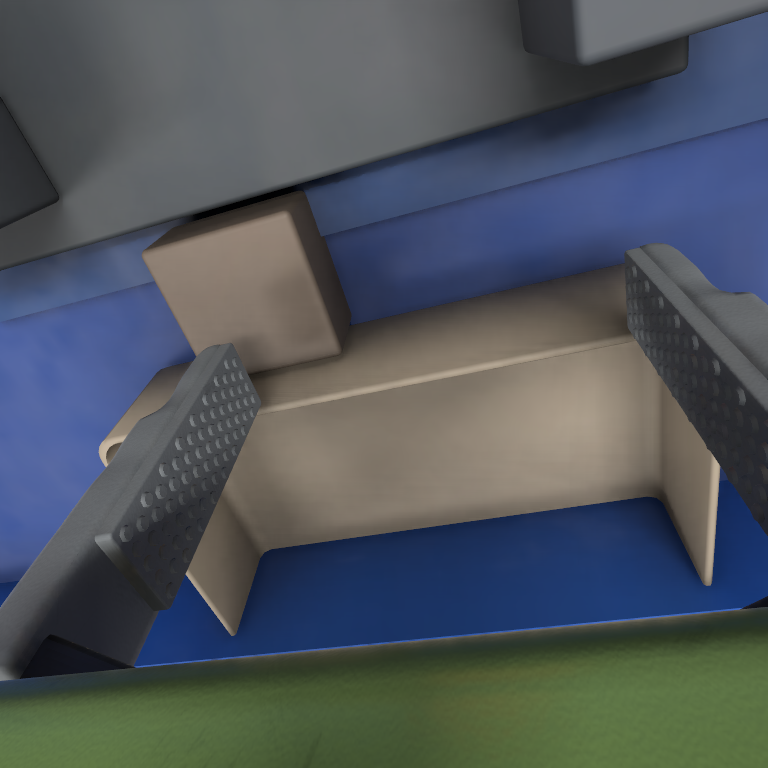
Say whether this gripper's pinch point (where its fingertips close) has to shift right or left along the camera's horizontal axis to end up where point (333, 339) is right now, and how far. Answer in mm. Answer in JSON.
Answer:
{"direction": "left", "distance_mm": 27}

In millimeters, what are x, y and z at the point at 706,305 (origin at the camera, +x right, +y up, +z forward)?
(59, 14, 98)

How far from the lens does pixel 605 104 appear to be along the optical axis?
153 mm

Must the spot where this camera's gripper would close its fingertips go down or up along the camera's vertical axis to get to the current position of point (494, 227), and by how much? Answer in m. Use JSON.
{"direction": "up", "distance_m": 0.040}

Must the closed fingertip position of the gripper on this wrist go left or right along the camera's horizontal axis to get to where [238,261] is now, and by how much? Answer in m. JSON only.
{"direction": "left", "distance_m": 0.055}

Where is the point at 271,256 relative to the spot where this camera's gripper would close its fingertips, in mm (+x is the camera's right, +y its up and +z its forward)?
(-44, 25, 15)

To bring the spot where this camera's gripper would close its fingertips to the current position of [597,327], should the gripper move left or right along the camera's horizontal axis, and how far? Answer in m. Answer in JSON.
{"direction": "right", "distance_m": 0.050}

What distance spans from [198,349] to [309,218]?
0.188ft

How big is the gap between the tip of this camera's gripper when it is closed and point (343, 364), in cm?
3.9

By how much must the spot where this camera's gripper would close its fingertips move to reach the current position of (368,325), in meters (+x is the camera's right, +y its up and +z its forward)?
(-0.016, 0.008, 0.050)

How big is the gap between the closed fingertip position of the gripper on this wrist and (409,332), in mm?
37

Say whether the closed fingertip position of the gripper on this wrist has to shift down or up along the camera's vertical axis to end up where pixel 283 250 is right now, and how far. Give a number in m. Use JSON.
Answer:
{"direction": "up", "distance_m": 0.027}

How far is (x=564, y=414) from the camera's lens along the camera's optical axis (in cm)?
21.8

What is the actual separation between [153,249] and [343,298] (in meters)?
0.06

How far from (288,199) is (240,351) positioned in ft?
0.17

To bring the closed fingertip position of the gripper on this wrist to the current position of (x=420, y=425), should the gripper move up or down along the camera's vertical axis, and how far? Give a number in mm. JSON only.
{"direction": "down", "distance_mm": 31}

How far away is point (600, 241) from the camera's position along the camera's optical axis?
181 mm

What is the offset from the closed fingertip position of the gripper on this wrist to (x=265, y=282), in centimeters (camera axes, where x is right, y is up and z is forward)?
(-4.7, 1.8, 2.0)

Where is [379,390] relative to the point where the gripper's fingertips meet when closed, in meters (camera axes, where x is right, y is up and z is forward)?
(-0.012, -0.015, 0.015)

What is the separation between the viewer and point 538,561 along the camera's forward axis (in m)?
0.23
